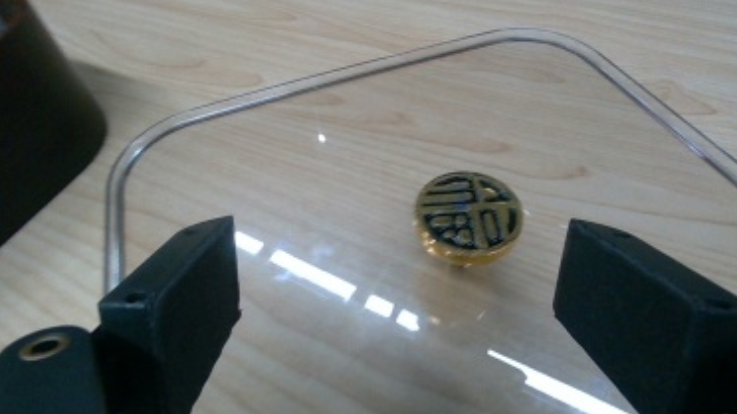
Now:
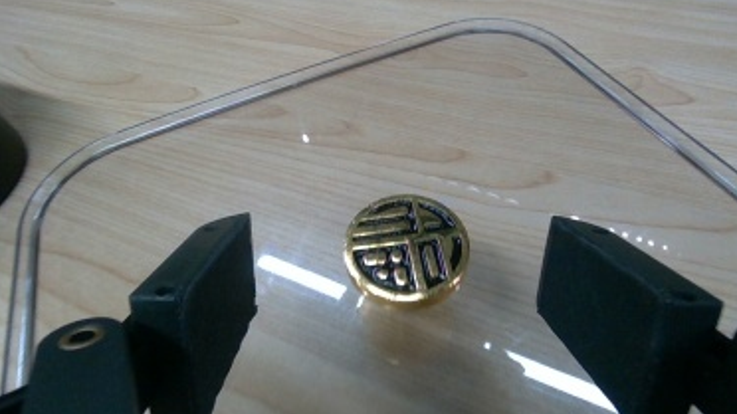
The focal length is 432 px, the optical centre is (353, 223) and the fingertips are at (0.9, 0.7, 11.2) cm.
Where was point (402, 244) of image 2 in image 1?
[466, 211]
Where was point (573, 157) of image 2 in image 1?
[605, 155]
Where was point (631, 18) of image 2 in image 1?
[661, 36]
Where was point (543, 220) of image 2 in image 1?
[576, 209]
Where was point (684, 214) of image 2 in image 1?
[704, 209]
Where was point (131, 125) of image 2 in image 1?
[201, 105]
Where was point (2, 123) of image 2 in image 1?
[85, 93]
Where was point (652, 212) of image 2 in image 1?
[675, 206]
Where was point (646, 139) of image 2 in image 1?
[673, 143]
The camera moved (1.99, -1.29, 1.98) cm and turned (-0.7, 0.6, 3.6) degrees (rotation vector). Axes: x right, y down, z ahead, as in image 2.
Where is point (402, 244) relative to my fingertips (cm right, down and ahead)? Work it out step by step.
In image 1: (466, 211)
Lens distortion: small
Corrected for the turn = (466, 211) rotated by (0.7, -0.6, -3.6) degrees = (460, 199)
Shift in x = 460 - 402 = 58 px
Pixels from centre = 460 - 353 = 107 px
Depth = (focal length * move right - pixels from centre * move ahead) / shift = (432 * 1.99 - 107 * 1.98) / 58 = (859.68 - 211.86) / 58 = 647.82 / 58 = 11.2 cm
Right of the camera = (x - centre x) * depth / focal length = (402 - 353) * 11.2 / 432 = 1.3 cm
Down from the camera = (y - centre y) * depth / focal length = (244 - 223) * 11.2 / 432 = 0.5 cm
From the fingertips = (right, down, depth) - fingertips = (1.3, 0.5, 11.2) - (0.9, 0.7, 11.2) = (0.4, -0.2, 0.0) cm
Between the fingers? yes
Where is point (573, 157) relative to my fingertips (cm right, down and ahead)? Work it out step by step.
In image 1: (605, 155)
Lens distortion: small
Corrected for the turn = (605, 155) rotated by (0.7, -0.6, -3.6) degrees = (595, 135)
Shift in x = 595 - 573 = 22 px
Pixels from centre = 595 - 353 = 242 px
Depth = (focal length * move right - pixels from centre * move ahead) / shift = (432 * 1.99 - 242 * 1.98) / 22 = (859.68 - 479.16) / 22 = 380.52 / 22 = 17.3 cm
Right of the camera = (x - centre x) * depth / focal length = (573 - 353) * 17.3 / 432 = 8.8 cm
Down from the camera = (y - centre y) * depth / focal length = (157 - 223) * 17.3 / 432 = -2.6 cm
From the fingertips = (right, down, depth) - fingertips = (8.8, -2.6, 17.3) - (0.9, 0.7, 11.2) = (7.9, -3.3, 6.1) cm
Between the fingers? no
